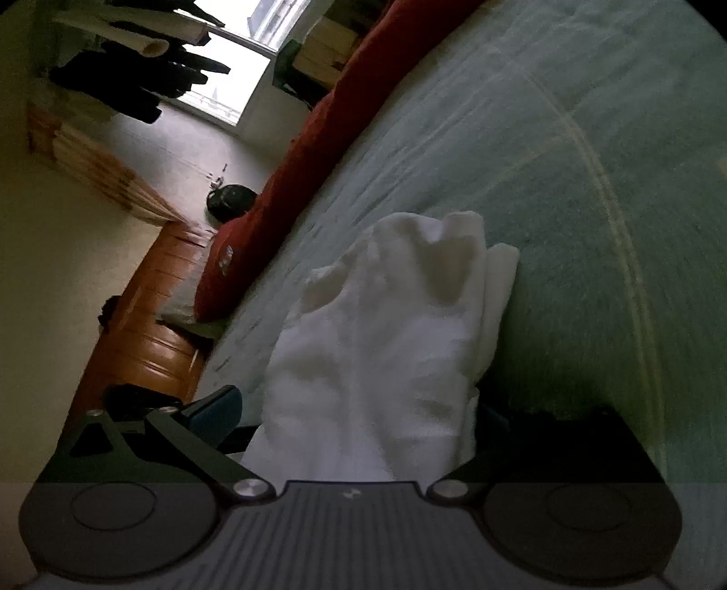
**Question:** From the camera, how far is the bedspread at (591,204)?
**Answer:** about 0.100 m

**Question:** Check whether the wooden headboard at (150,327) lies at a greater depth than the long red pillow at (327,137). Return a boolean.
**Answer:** true

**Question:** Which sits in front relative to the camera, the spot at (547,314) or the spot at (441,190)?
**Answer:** the spot at (547,314)

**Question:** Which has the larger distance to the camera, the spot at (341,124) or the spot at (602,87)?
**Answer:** the spot at (341,124)

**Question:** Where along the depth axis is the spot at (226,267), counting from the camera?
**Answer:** about 1.203 m

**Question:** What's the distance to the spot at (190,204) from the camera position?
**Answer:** about 2.242 m

